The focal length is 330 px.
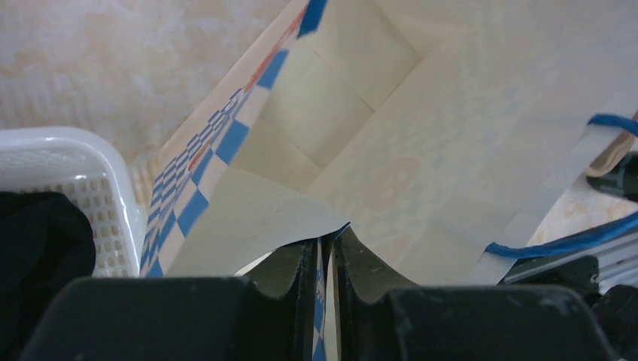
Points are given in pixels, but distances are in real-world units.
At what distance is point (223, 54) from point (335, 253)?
0.300 meters

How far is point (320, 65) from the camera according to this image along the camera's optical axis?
1.195 feet

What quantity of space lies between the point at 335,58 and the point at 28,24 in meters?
0.287

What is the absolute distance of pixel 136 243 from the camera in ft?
0.786

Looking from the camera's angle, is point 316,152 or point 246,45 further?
point 316,152

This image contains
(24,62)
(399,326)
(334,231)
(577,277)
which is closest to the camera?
(399,326)

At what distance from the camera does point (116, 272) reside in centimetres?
33.1

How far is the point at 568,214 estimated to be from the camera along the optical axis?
0.505 metres

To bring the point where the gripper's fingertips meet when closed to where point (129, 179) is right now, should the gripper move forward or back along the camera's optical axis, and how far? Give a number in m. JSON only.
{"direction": "forward", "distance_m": 0.087}

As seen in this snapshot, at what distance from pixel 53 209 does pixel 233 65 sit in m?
0.207

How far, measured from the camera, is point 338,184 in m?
0.341

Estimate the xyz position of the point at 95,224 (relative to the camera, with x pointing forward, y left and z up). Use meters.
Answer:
(0.320, 0.227, -0.044)

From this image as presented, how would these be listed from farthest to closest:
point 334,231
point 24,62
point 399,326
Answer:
point 24,62
point 334,231
point 399,326

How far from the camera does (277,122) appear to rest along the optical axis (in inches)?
14.19

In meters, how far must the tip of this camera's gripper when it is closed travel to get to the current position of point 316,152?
0.234

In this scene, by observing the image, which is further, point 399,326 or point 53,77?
point 53,77

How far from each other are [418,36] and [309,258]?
0.356 meters

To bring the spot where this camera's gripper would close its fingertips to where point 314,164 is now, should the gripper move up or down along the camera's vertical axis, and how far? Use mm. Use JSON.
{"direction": "up", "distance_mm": 38}

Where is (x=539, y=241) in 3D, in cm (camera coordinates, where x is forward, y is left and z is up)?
(49.4, -32.9, -9.3)

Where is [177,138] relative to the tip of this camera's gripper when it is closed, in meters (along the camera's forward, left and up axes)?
(0.184, 0.152, 0.063)

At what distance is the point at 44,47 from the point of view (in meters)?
0.293

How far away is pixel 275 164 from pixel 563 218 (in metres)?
0.455

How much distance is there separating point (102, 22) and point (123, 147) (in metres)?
0.118

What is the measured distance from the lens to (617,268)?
0.550 m

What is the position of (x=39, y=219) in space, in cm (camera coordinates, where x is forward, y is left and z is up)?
(25.3, 22.5, -3.1)

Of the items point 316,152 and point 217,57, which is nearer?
point 217,57

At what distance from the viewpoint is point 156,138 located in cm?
32.9
